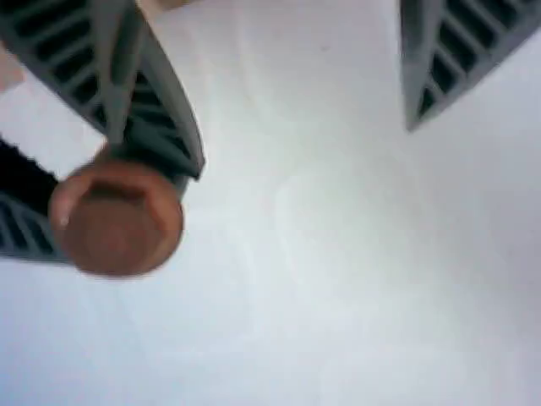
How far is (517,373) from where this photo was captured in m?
0.259

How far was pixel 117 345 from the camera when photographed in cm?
24.0

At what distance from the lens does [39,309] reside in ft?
0.777

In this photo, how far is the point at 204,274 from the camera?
245 mm

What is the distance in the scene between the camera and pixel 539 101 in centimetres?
26.3

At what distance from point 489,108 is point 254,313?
0.209 meters

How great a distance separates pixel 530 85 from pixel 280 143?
0.178 metres

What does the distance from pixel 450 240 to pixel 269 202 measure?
0.125m

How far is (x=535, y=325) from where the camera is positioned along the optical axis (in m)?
0.261

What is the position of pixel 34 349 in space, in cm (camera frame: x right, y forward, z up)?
(-14.5, 23.5, -9.0)

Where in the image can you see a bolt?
[117,218]

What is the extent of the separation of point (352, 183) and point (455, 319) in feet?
0.375

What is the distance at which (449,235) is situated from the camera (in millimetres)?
258

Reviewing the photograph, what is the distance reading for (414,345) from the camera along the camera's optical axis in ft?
0.833

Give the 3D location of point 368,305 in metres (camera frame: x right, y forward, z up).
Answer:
(0.065, 0.252, -0.068)
